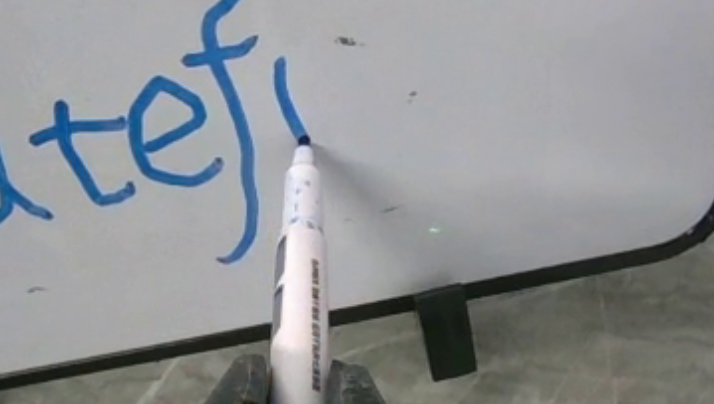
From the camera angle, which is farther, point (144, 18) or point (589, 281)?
point (589, 281)

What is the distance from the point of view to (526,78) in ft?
0.629

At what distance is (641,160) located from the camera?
0.210 metres

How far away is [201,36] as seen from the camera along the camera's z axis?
0.176 metres

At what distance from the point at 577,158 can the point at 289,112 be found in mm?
70

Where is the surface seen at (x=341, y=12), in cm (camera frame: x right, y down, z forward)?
(-0.3, -3.7, 17.7)

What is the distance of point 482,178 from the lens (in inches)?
8.17

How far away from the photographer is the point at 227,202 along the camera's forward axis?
0.664 ft

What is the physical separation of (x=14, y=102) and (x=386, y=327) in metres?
0.126

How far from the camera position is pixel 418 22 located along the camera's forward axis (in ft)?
0.591

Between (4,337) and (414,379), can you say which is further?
(414,379)

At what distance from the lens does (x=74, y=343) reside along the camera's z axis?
0.739 ft

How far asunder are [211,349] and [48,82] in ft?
0.290

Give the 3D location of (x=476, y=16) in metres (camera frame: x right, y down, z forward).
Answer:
(0.024, -0.038, 0.181)

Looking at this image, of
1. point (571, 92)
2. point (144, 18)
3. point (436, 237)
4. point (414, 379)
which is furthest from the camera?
point (414, 379)

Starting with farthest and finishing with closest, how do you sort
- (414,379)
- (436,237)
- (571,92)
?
(414,379), (436,237), (571,92)

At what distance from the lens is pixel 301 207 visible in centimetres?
17.3

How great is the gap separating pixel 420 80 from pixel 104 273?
0.091 m

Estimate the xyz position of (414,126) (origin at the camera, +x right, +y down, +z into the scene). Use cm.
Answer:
(1.3, -1.7, 19.6)

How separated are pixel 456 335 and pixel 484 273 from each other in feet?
0.061

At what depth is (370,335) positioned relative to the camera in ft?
0.841

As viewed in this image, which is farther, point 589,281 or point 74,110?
point 589,281

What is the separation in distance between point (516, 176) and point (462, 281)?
3.5 cm
